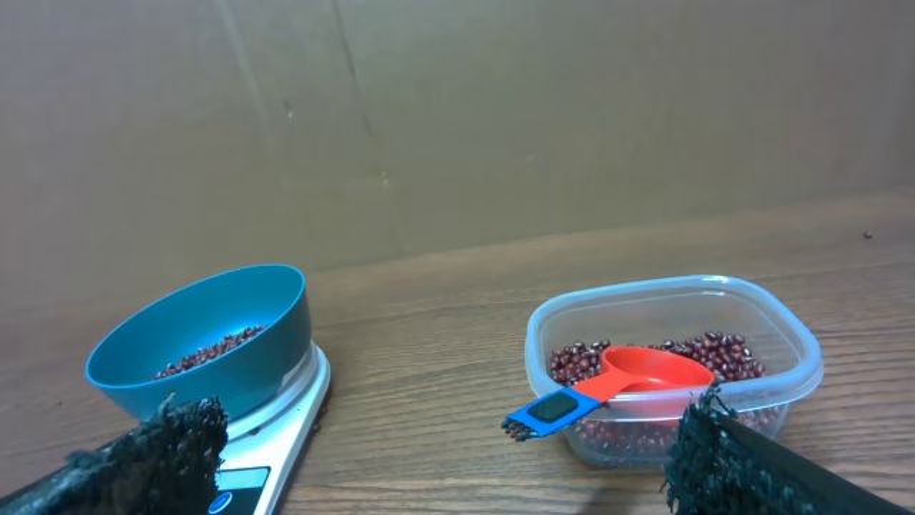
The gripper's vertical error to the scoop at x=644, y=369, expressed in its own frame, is 0.109 m down.
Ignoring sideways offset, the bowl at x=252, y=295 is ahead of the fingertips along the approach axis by 0.316 m.
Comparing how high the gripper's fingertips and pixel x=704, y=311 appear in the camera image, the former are lower.
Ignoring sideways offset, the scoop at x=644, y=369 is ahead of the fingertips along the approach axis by 0.157 m.
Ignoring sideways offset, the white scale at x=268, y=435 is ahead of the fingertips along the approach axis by 0.187 m.
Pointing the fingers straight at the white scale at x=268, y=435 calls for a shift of 0.141 m to the left and 0.196 m down.
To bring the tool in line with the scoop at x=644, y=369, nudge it right.
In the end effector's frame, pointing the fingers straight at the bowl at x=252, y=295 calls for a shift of 0.196 m to the left and 0.148 m down.
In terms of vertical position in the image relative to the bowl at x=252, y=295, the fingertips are further down.
